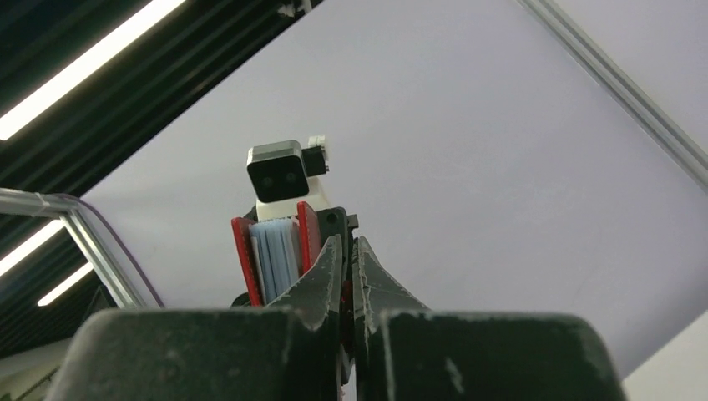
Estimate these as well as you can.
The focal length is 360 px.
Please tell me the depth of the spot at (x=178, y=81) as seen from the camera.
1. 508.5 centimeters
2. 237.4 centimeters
2
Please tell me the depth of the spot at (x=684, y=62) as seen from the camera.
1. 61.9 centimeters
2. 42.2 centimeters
1
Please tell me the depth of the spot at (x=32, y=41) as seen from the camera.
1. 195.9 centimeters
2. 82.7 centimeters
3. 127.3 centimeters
1
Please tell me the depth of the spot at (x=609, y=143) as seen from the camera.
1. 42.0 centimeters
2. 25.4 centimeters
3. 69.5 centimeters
3
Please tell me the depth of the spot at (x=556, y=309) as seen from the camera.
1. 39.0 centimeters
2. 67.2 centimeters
2
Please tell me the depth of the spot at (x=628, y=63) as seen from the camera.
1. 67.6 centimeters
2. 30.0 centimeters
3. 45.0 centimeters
1
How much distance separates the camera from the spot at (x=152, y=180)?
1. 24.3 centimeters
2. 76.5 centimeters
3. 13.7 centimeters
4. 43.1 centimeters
2
